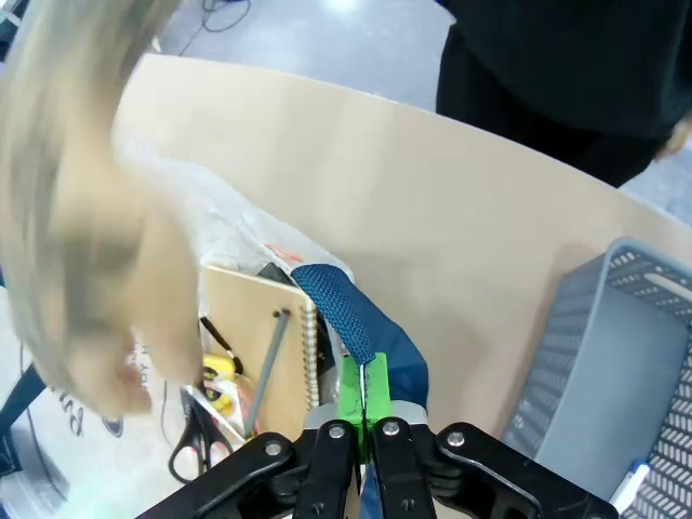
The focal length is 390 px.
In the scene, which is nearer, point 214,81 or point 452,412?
point 452,412

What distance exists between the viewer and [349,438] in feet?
0.305

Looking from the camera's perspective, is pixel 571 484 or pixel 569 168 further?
pixel 569 168

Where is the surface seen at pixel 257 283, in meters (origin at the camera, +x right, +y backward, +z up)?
(-0.079, -0.326, -0.014)

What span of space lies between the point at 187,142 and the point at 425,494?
0.502m

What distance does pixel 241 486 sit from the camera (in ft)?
0.257

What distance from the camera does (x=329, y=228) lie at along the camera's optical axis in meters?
0.393

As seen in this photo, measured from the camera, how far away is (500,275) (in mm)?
340

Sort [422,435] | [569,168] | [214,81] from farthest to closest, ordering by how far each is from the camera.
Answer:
[214,81], [569,168], [422,435]

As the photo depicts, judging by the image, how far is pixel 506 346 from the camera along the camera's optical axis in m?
0.331

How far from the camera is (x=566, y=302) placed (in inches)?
11.07

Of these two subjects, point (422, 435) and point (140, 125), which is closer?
point (422, 435)

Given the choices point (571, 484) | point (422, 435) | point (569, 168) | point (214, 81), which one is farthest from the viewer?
point (214, 81)

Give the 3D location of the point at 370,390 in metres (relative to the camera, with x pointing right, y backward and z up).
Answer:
(0.006, -0.116, -0.038)

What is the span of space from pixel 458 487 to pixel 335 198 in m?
0.337

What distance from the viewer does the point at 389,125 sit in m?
0.390

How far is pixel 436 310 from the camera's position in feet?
1.155

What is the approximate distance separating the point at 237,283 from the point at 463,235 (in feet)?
0.689

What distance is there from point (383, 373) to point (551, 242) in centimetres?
27.6

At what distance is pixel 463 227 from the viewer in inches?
13.96

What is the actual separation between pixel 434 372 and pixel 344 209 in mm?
181

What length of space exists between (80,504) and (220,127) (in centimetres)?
59.5

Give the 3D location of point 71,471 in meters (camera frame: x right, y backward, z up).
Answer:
(-0.420, -0.425, -0.307)
